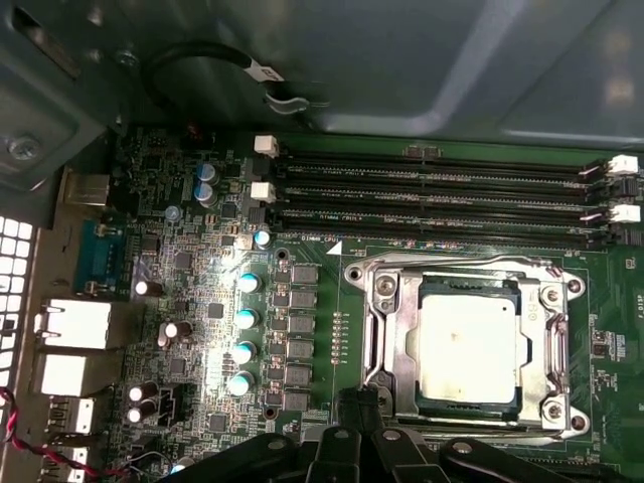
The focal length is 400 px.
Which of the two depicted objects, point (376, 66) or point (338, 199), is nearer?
point (376, 66)

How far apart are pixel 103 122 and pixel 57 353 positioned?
84 mm

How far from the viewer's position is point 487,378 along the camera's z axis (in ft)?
0.519

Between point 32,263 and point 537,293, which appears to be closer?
point 32,263

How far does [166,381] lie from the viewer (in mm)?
167

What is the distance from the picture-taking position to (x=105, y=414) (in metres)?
0.162

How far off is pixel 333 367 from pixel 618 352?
0.120 m

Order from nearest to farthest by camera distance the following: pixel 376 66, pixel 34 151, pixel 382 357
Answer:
pixel 34 151
pixel 376 66
pixel 382 357

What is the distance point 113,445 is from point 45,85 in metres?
0.139

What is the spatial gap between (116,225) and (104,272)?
0.022 m

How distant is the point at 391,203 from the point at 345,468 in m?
0.114

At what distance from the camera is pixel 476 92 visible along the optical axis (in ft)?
0.471

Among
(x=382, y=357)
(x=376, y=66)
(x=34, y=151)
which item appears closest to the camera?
(x=34, y=151)

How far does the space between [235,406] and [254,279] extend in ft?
0.176

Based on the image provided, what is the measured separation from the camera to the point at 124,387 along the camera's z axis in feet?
0.549

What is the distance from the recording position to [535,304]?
0.163m

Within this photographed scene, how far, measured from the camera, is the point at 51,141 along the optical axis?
0.391 feet

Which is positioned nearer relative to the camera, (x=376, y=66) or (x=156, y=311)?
(x=376, y=66)

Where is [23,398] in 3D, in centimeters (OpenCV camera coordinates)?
(-10.4, 5.3, 13.8)

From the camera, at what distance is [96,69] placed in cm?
12.3

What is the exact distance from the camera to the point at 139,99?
0.155m

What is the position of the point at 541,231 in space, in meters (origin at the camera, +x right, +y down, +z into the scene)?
(0.096, -0.007, 0.172)

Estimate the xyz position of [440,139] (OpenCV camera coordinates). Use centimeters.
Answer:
(5.5, -5.0, 18.2)
